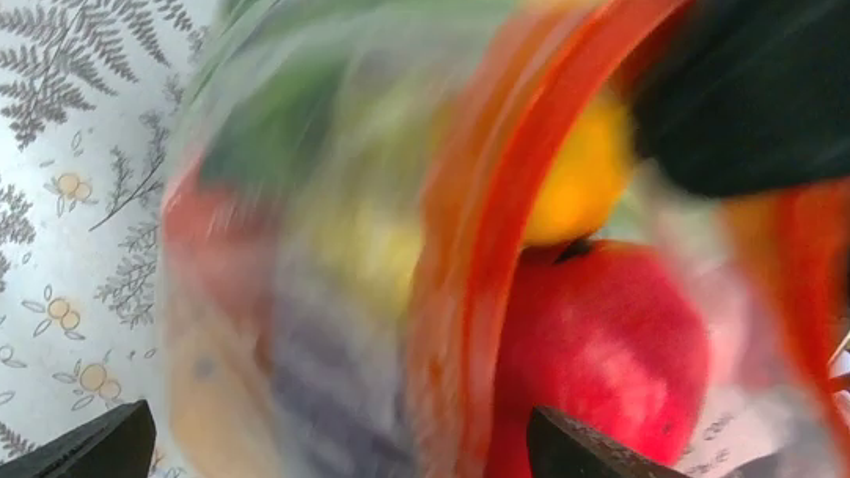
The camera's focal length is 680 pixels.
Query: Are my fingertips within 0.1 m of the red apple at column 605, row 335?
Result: Yes.
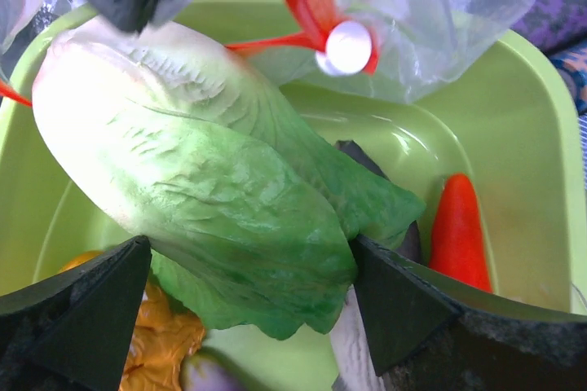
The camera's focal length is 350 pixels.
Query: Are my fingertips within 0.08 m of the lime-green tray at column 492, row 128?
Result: No.
